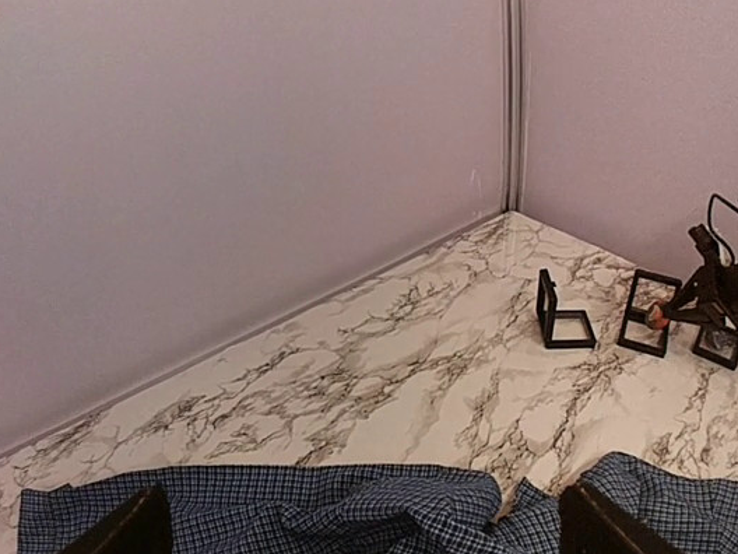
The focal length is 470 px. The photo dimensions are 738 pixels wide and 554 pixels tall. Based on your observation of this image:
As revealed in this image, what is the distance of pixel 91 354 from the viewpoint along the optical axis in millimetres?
539

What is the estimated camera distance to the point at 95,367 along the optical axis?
1.801 ft

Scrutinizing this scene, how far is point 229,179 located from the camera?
0.575m

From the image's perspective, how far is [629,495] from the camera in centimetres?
35.0

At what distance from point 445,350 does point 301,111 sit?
36.6cm

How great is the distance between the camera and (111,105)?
1.468 feet

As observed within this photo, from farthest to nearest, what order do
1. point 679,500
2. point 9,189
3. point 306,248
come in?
point 306,248 → point 9,189 → point 679,500

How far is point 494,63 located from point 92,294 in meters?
0.749

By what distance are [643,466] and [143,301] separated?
0.615m

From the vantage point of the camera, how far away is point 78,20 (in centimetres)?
38.5

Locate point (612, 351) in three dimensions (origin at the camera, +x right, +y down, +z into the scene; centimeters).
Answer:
(32.0, 9.8, 55.8)

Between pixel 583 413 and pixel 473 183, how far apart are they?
1.656ft

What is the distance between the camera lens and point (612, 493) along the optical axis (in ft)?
1.140

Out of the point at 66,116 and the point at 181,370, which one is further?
the point at 181,370

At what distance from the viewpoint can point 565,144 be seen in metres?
0.798

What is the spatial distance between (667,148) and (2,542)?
1058 mm

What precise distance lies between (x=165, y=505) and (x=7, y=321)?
0.530 m

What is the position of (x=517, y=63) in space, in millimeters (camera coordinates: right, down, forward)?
(278, -395, 786)

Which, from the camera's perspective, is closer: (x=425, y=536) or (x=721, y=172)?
(x=425, y=536)

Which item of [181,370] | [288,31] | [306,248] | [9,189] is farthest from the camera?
[306,248]

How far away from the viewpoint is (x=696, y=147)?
58.4 cm

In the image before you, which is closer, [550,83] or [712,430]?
[712,430]

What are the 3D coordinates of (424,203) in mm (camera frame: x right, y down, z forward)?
(95, -126, 805)
